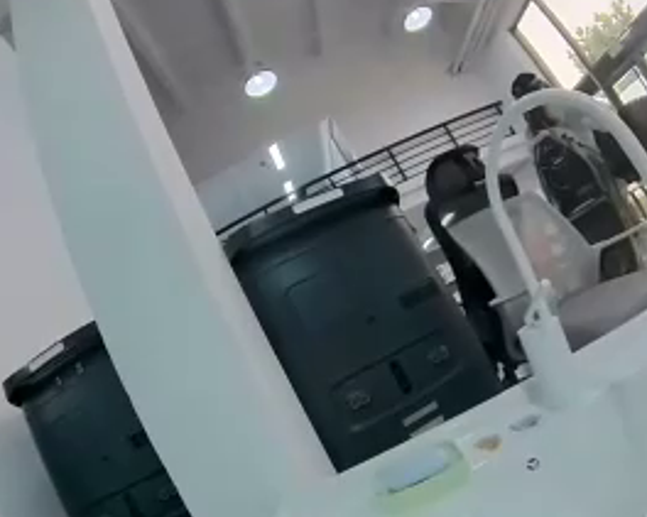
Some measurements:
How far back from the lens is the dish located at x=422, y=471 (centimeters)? 38.2
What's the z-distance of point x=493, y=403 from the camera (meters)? 0.471
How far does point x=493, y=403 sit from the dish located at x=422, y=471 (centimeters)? 16.2
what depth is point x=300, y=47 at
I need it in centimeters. 558.5
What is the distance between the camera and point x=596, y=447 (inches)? 13.8
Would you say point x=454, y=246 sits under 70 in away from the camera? Yes
